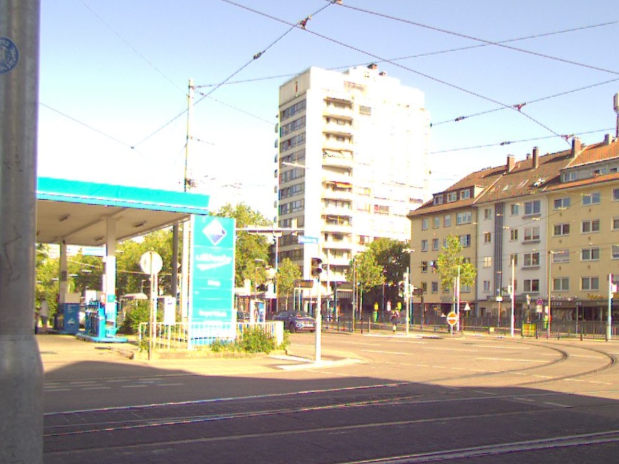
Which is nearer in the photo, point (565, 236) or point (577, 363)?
point (577, 363)

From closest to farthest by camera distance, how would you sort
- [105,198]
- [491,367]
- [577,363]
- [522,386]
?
[522,386] < [491,367] < [577,363] < [105,198]

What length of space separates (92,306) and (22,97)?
82.9ft

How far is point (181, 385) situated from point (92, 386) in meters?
1.63

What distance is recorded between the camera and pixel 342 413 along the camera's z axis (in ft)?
27.8

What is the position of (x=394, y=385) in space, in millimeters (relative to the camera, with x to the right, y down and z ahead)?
(1462, 2539, 11412)

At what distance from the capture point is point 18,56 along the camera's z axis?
1779mm

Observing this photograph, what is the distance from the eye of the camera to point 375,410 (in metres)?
8.58

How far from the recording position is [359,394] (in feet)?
33.4

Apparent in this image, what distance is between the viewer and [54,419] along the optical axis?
769 centimetres

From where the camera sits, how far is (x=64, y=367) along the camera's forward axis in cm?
1474

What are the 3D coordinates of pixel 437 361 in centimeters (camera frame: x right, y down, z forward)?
(340, 330, 1772)

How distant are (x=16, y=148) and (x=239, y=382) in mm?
10623

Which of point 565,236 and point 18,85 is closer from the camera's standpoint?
point 18,85

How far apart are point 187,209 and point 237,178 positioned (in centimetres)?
810

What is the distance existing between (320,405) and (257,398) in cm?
103

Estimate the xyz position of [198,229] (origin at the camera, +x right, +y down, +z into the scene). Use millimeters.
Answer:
(-3241, -39, 19769)

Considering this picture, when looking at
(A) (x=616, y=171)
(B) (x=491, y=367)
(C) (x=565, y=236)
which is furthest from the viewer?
(C) (x=565, y=236)

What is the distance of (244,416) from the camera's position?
8018 millimetres

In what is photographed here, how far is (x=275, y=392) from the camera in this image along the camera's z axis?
34.1 ft

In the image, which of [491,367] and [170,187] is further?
[170,187]

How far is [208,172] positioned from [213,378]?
19.1 metres

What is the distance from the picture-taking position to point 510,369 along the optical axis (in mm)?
14810
